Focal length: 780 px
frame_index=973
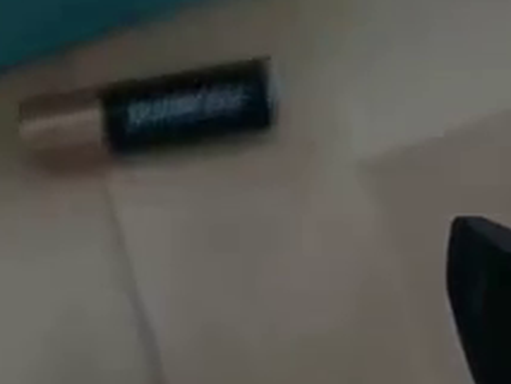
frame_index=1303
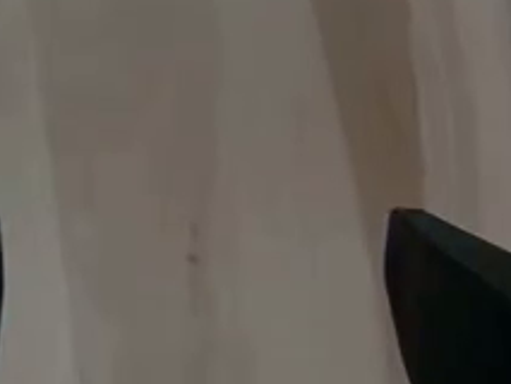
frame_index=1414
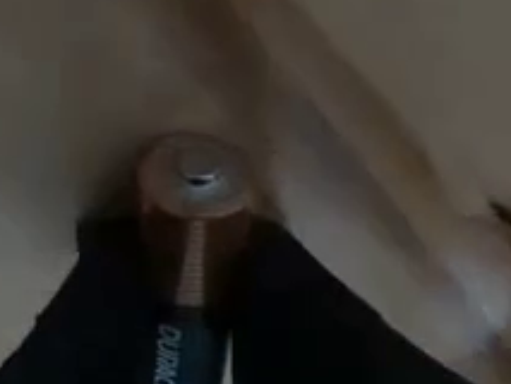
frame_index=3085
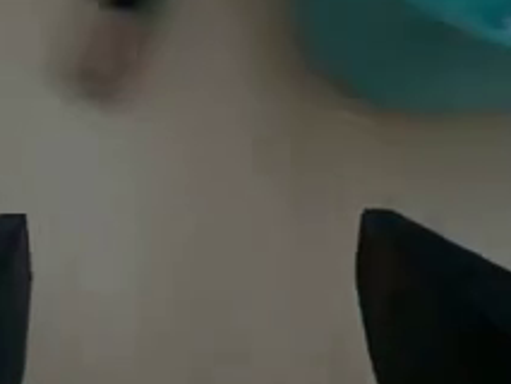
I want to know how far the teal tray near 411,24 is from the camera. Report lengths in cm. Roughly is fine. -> 14 cm
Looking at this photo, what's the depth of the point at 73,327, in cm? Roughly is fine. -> 16 cm
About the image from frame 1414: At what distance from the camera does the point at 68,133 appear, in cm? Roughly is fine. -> 9 cm
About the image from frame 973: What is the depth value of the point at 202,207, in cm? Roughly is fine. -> 15 cm
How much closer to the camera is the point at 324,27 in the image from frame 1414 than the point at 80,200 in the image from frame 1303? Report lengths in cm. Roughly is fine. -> 11 cm
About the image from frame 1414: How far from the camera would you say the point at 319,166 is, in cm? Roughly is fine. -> 11 cm
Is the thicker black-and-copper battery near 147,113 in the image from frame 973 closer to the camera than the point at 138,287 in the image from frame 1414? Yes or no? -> No
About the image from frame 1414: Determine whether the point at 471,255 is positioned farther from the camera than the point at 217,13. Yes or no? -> Yes
